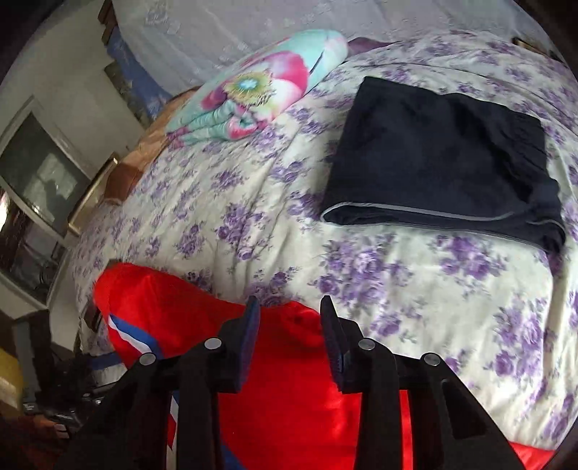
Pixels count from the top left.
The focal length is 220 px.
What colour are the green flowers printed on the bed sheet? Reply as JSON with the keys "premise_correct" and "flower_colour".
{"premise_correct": false, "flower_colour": "purple"}
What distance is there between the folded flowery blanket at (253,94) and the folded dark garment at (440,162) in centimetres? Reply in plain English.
Roughly 30.5 cm in a straight line.
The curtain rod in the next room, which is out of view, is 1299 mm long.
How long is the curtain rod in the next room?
The curtain rod in the next room is 1299 mm long.
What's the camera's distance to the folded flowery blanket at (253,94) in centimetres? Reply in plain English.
About 30.5 cm from the camera.
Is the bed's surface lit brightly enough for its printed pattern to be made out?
Yes, the bed is well lit and its printed pattern is easy to make out.
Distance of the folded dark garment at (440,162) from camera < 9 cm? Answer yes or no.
no
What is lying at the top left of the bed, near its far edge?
It is a bundled, soft-looking fabric item in pale aqua with pink and a yellow-centred flower.
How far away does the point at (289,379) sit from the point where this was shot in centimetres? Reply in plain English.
Roughly 12.4 cm.
